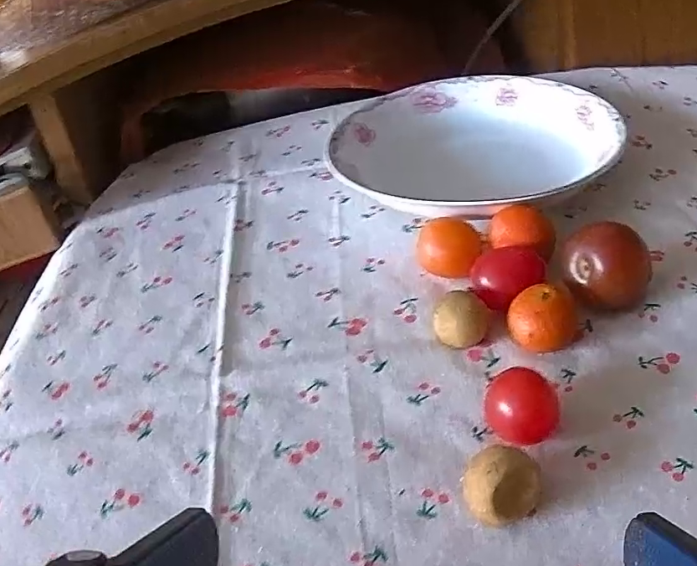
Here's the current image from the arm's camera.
From the viewpoint of this photo, the spot at <493, 203> is 0.299 meters away.
The white bowl @ <476, 184> is at a depth of 0.372 meters.
In this image, the depth of the spot at <695, 23> is roughly 0.437 meters.
In the real scene, the spot at <133, 347> and the counter @ <284, 427> are separated by 0.112 meters, point to point.
Compared with the brown round fruit @ <501, 486>, the orange @ <543, 318> is farther from the lens by 0.061 meters.
Looking at the counter @ <284, 427> and the wooden shelf @ <250, 0>, the one further back is the wooden shelf.
The estimated depth of the large dark red tomato @ <607, 265> from the camera is 0.257 meters.
